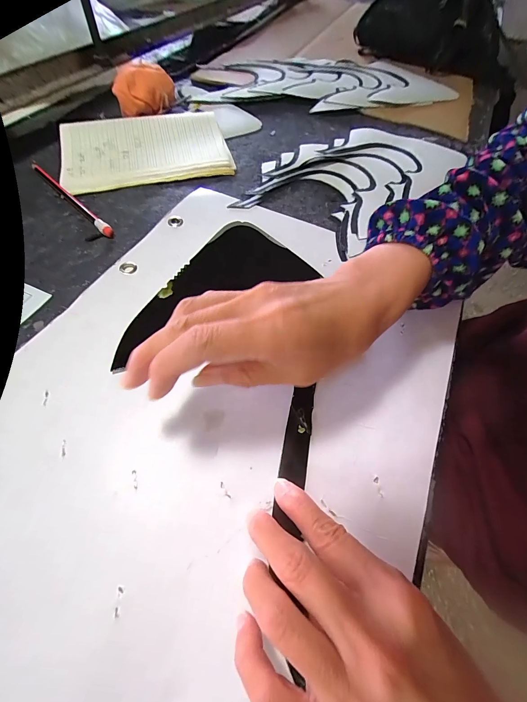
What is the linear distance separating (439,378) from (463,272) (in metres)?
0.09

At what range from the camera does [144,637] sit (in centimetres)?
15.8

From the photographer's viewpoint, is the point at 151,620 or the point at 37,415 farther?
the point at 37,415

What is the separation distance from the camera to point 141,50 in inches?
21.32

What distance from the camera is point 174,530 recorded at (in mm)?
184

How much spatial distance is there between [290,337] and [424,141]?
0.50m

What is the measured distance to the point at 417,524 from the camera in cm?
19.2

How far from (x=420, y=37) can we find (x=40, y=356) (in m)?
0.84

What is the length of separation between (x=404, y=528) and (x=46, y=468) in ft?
0.76

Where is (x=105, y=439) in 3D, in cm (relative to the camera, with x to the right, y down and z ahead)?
(-10.8, 6.1, 21.0)

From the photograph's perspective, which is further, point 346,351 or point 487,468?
point 487,468

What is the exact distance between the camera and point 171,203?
359mm

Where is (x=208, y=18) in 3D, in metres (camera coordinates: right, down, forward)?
(-0.135, -0.814, 0.749)

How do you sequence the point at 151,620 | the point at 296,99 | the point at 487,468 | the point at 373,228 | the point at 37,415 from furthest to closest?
the point at 296,99, the point at 487,468, the point at 373,228, the point at 37,415, the point at 151,620

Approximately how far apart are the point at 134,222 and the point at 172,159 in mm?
123

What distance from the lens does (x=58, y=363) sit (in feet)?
0.78

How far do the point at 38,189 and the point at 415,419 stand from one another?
0.48 m

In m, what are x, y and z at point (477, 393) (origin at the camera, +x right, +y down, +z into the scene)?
(0.254, 0.050, 0.364)

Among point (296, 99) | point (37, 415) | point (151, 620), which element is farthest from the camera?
point (296, 99)

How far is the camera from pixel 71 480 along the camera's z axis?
19.4 cm

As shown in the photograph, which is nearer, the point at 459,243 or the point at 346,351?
the point at 346,351

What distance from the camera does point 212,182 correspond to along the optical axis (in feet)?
1.26

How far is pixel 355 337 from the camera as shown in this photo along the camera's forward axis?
17.3 cm
